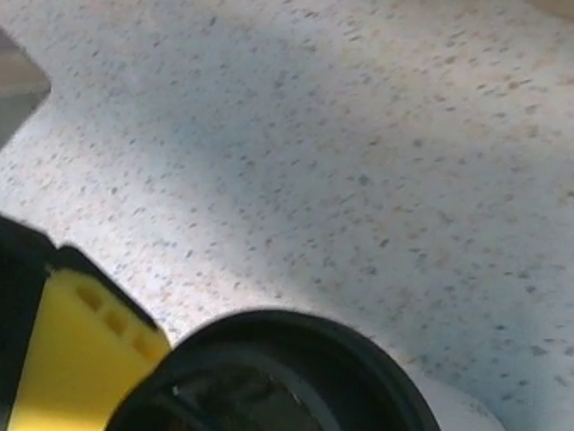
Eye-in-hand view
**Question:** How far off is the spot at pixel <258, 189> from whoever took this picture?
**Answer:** roughly 31.1 cm

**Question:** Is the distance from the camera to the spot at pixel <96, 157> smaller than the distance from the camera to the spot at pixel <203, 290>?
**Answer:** no

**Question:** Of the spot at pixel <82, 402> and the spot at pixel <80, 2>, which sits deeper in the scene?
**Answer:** the spot at pixel <80, 2>

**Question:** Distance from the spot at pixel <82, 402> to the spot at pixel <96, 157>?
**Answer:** roughly 21.9 cm

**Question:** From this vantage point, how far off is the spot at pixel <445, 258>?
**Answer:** roughly 25.1 cm

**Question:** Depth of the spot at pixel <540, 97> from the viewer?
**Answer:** roughly 24.7 cm

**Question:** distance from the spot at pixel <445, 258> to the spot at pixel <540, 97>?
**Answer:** roughly 6.7 cm

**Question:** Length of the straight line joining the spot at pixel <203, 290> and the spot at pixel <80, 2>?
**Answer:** roughly 23.0 cm

